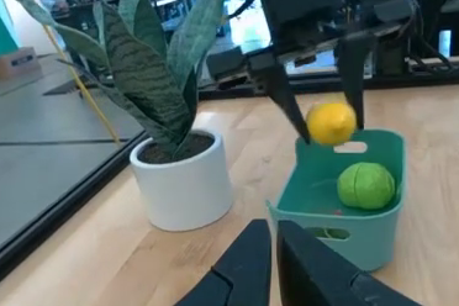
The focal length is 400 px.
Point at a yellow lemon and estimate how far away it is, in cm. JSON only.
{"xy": [332, 116], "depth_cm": 33.0}
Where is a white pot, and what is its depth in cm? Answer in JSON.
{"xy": [184, 186], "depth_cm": 37.8}
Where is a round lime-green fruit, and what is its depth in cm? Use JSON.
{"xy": [365, 181], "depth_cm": 36.1}
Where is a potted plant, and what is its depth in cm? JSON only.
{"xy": [177, 161], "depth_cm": 39.4}
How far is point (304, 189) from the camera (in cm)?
41.0
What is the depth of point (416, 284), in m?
0.293
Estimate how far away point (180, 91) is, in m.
0.352
